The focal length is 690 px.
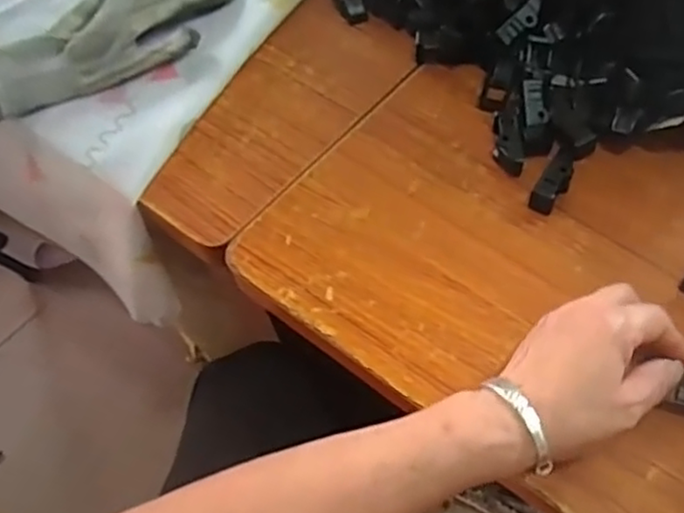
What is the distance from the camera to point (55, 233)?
0.628m

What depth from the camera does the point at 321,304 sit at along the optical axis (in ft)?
1.557

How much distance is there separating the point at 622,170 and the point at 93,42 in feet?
1.413

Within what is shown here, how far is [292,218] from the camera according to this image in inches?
20.13

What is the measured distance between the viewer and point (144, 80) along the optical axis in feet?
1.904

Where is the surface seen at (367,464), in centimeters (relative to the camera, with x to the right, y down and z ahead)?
(1.4, 10.1, 34.2)

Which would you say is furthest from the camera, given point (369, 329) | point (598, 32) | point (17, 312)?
point (17, 312)

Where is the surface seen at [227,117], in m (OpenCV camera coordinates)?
(-0.087, -0.110, 0.563)

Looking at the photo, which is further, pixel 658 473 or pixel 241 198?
pixel 241 198

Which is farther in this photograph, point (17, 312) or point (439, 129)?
point (17, 312)

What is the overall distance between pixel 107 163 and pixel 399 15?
0.877 ft

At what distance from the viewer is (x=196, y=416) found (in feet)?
2.013

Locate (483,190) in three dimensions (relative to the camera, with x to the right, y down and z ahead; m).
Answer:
(0.107, -0.050, 0.510)

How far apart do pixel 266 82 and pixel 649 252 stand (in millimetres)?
330

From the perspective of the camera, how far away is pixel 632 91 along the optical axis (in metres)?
0.494

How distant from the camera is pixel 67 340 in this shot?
1.144 meters

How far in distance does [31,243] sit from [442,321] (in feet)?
2.929

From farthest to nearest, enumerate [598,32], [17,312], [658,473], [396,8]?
[17,312] > [396,8] > [598,32] > [658,473]

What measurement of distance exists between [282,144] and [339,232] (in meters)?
0.094

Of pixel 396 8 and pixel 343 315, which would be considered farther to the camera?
pixel 396 8

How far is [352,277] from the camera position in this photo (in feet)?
1.581

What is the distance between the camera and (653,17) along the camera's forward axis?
0.500m

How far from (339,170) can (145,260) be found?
0.171 meters
